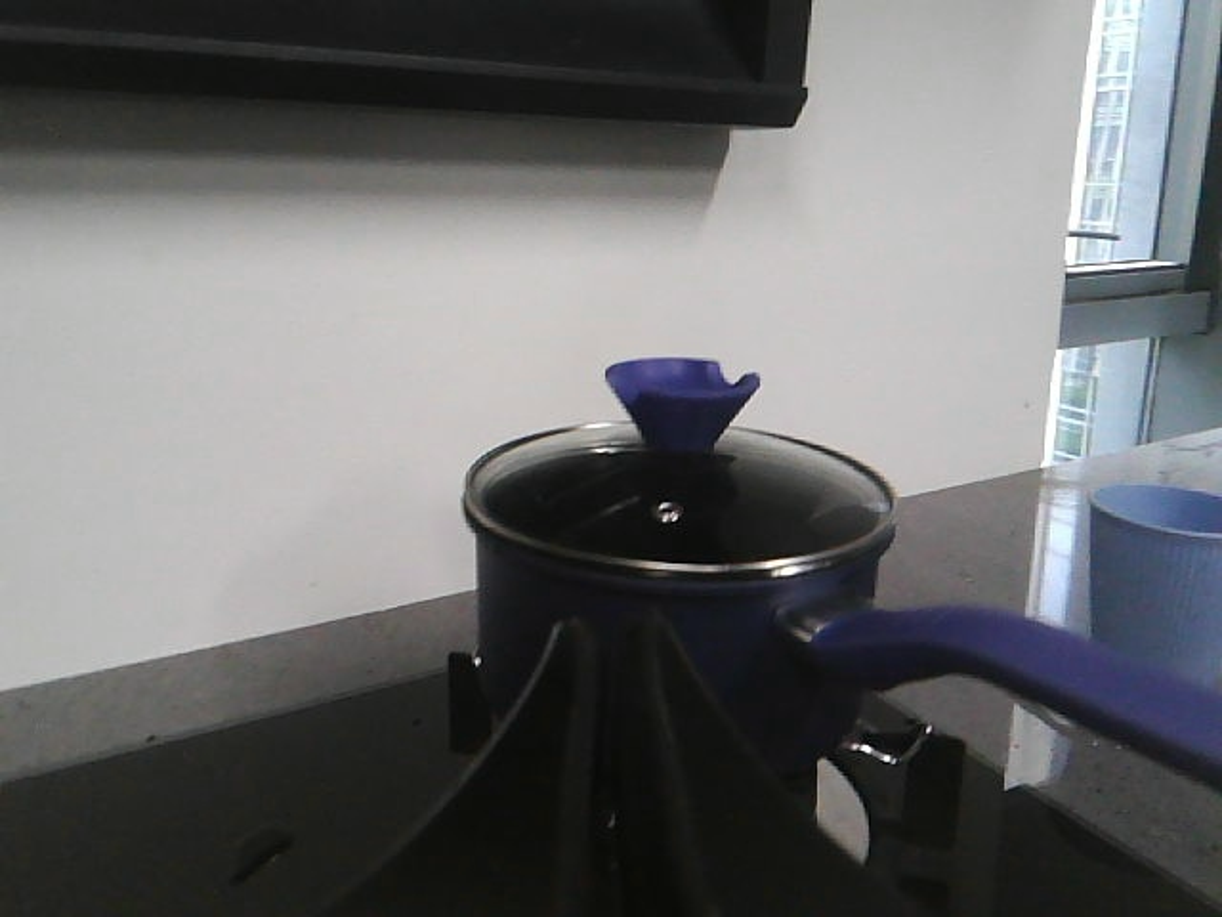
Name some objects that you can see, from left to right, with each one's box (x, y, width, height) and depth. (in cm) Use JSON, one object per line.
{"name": "black range hood", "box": [0, 0, 810, 126], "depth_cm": 57.0}
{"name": "dark blue cooking pot", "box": [464, 359, 758, 424], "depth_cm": 30.7}
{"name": "blue plastic cup", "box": [1090, 485, 132, 203], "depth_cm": 48.1}

